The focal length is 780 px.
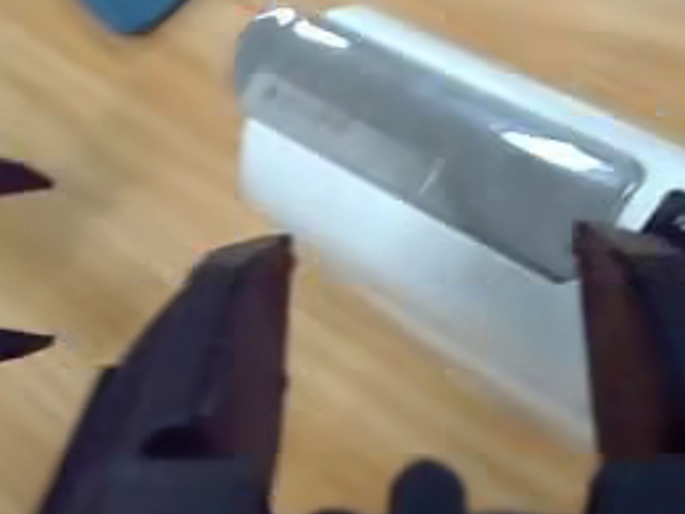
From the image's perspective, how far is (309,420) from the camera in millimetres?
495

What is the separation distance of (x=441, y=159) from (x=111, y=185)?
392mm

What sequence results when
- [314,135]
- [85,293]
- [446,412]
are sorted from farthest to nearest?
[85,293] → [446,412] → [314,135]

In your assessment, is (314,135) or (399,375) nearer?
(314,135)

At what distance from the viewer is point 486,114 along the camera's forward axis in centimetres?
27.5

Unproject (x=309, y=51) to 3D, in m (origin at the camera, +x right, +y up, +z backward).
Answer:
(-0.012, 0.079, -0.305)

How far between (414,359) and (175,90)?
0.290m

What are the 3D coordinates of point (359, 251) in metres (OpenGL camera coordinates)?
(0.007, 0.002, -0.304)

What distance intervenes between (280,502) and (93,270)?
0.224m

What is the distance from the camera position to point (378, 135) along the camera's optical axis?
286 millimetres

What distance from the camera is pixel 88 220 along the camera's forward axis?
0.604 metres

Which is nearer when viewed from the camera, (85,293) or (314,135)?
(314,135)

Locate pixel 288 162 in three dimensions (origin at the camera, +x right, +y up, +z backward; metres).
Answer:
(-0.020, 0.037, -0.307)

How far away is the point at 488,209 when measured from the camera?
10.36 inches

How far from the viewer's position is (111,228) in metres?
0.595

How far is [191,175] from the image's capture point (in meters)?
0.589

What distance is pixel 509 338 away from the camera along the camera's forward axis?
270 millimetres

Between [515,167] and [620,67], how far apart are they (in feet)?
0.954

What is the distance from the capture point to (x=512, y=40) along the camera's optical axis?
1.772 ft

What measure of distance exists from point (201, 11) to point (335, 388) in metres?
0.329

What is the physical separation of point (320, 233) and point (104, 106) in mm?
381

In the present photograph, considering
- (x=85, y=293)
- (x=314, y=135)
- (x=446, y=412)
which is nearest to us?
(x=314, y=135)
